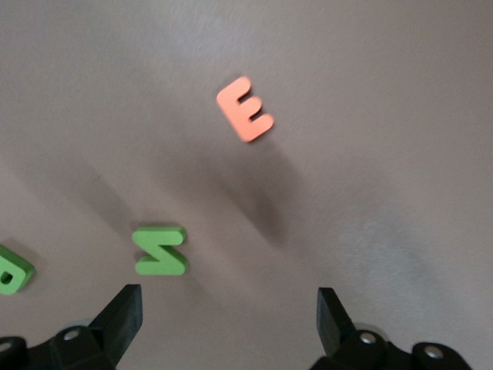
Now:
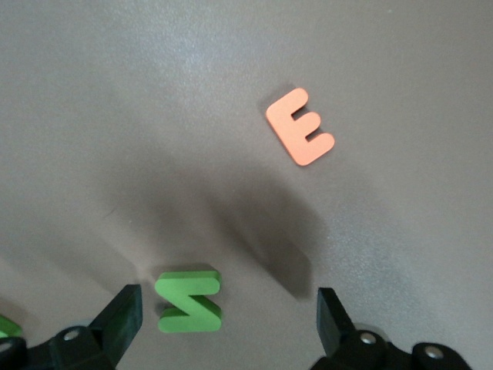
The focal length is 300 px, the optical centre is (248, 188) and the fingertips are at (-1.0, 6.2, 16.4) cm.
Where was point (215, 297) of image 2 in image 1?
[180, 247]
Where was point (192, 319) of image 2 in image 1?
[162, 264]
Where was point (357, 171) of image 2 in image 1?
[296, 146]
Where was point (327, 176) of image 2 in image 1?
[271, 150]
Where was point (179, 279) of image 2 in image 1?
[151, 232]
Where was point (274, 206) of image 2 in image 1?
[228, 175]
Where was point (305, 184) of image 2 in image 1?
[252, 156]
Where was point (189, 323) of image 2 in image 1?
[160, 267]
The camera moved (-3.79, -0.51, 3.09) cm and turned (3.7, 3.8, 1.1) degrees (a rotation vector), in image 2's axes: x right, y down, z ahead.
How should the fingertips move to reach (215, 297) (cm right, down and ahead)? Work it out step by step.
Match in image 1: (180, 247)
Lens distortion: small
With the camera's turn undone = (180, 247) rotated by (-3.7, -3.8, -1.1) degrees = (159, 270)
Parallax in x = 159 - 215 = -56 px
Pixels from centre = 159 - 248 = -89 px
Depth = (focal length * move right - pixels from centre * move ahead) / parallax = (300 * (-3.79) - (-89) * 3.09) / (-56) = (-1137 - (-275.01)) / (-56) = -861.99 / (-56) = 15.4 cm
Right of the camera = (x - centre x) * depth / focal length = (215 - 248) * 15.4 / 300 = -1.7 cm
Down from the camera = (y - centre y) * depth / focal length = (297 - 188) * 15.4 / 300 = 5.6 cm
From the fingertips = (right, down, depth) - fingertips = (-1.7, 5.6, 15.4) - (-1.0, 6.2, 16.4) = (-0.7, -0.6, -1.0) cm
Between the fingers? yes
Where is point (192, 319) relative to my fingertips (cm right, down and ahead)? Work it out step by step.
Match in image 1: (162, 264)
Lens distortion: small
With the camera's turn undone = (162, 264) rotated by (-3.7, -3.8, -1.1) degrees = (140, 289)
Parallax in x = 140 - 192 = -52 px
Pixels from centre = 140 - 248 = -108 px
Depth = (focal length * move right - pixels from centre * move ahead) / parallax = (300 * (-3.79) - (-108) * 3.09) / (-52) = (-1137 - (-333.72)) / (-52) = -803.28 / (-52) = 15.4 cm
Right of the camera = (x - centre x) * depth / focal length = (192 - 248) * 15.4 / 300 = -2.9 cm
Down from the camera = (y - centre y) * depth / focal length = (319 - 188) * 15.4 / 300 = 6.7 cm
From the fingertips = (right, down, depth) - fingertips = (-2.9, 6.7, 15.4) - (-1.0, 6.2, 16.4) = (-1.9, 0.5, -1.0) cm
Between the fingers? yes
